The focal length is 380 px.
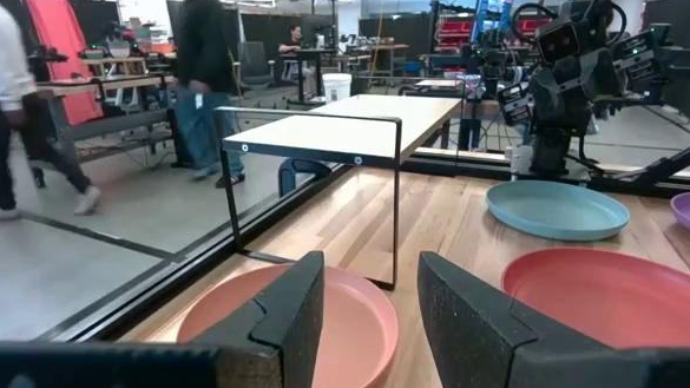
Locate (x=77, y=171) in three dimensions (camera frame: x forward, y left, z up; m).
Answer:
(2.894, 2.062, 0.172)

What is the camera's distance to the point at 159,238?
2.372m

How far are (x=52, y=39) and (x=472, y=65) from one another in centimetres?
327.7

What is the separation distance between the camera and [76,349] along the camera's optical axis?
3.4cm

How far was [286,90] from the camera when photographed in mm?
4434

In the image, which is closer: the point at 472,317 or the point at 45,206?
the point at 472,317

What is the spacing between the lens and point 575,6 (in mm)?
530

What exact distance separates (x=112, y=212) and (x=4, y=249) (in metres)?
0.644

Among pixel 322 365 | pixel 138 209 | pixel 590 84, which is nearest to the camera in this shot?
pixel 322 365

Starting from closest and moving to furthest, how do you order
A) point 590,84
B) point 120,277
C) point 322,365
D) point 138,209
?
point 322,365 < point 590,84 < point 120,277 < point 138,209

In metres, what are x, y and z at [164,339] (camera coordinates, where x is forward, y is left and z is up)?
(0.335, 0.162, -0.130)

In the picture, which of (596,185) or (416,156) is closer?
(596,185)

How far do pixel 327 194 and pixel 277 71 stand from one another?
410.7 centimetres

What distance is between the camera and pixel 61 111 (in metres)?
3.133

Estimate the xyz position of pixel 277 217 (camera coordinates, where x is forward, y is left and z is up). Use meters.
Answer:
(0.564, 0.100, -0.035)

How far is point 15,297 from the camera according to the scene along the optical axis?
6.040 feet

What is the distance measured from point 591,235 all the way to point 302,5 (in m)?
4.505

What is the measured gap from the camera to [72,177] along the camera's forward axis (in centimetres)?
287.3

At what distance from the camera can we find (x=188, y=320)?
1.090ft

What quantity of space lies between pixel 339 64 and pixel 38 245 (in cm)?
329.7

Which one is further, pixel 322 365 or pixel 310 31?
pixel 310 31

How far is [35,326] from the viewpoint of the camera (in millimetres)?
1644

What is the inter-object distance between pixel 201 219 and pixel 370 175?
2150 millimetres
